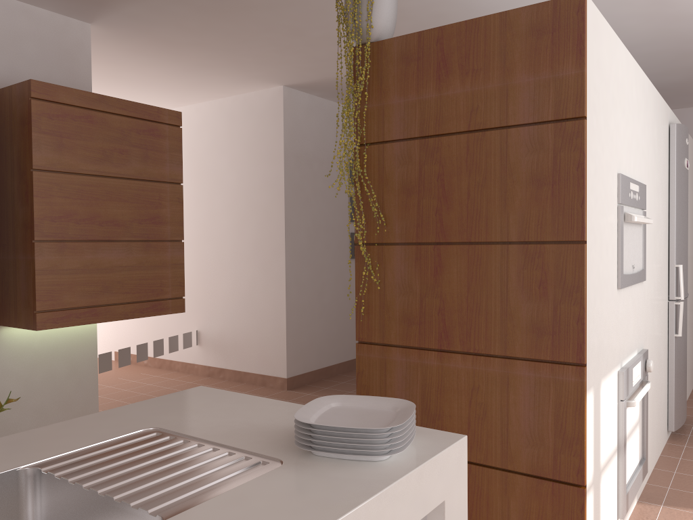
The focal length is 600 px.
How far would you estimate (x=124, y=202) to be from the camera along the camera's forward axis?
3267 mm

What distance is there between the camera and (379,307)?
2.39 m

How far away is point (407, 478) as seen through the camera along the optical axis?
1047mm

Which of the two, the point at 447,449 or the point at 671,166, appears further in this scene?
the point at 671,166

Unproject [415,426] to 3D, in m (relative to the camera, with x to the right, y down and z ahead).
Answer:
(0.15, 0.37, 1.32)

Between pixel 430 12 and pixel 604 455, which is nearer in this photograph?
pixel 604 455

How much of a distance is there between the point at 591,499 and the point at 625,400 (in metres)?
0.53

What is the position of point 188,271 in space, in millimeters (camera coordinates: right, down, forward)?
(-1478, 111, 5613)

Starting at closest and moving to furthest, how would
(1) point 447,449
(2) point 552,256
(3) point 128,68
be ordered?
(1) point 447,449 → (2) point 552,256 → (3) point 128,68

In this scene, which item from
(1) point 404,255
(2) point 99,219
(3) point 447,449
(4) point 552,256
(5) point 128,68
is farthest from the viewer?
(5) point 128,68

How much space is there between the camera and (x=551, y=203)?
1995 millimetres

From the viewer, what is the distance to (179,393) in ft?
5.37

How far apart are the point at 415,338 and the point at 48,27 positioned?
2659 mm

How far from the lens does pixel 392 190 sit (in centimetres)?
234

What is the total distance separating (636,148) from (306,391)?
10.4 ft

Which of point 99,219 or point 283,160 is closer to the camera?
point 99,219

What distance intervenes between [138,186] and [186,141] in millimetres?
2368

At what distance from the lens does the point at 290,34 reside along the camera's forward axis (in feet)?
12.2

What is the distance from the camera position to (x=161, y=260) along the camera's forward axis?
3.47 metres

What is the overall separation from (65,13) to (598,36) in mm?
2808

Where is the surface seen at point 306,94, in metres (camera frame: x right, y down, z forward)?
(-0.34, -1.42, 5.15)

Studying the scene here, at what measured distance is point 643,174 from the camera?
2839 millimetres

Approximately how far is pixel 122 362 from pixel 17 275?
69.5 inches
